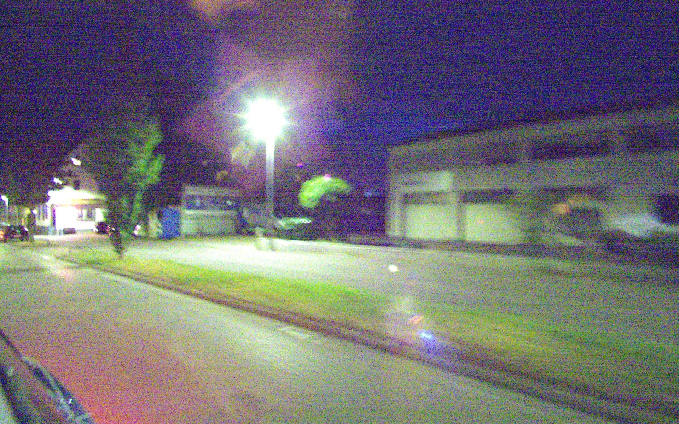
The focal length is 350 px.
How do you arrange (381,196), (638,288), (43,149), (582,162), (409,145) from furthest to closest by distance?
(381,196)
(43,149)
(409,145)
(582,162)
(638,288)

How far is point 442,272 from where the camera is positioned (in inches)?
363

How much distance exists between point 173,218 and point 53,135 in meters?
10.8

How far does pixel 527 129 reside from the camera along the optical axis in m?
18.1

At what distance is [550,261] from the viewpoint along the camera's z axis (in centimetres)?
903

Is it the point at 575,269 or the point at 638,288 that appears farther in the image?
the point at 575,269

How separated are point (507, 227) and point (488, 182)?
2.58 m

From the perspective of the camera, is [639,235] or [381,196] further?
[381,196]

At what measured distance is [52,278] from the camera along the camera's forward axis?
982 centimetres

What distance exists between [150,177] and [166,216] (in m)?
13.0

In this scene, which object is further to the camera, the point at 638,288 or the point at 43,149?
the point at 43,149

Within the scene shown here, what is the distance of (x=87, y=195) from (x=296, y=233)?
1509 inches

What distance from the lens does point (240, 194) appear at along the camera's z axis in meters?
29.7

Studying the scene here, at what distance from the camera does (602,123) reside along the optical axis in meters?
16.0

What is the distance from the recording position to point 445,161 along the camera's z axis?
21.2m

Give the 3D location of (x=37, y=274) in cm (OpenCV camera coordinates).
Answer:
(-916, 189, 1087)

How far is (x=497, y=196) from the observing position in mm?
19361

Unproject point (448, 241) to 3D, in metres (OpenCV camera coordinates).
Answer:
(6.76, 1.80, 20.87)

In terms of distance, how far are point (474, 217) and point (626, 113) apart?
8.11 meters

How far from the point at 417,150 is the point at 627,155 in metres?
10.4

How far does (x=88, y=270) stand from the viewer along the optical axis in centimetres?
1149

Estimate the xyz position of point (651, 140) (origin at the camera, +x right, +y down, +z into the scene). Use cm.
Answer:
(1366, -296, 1519)

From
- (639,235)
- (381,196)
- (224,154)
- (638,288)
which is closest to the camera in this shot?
(638,288)
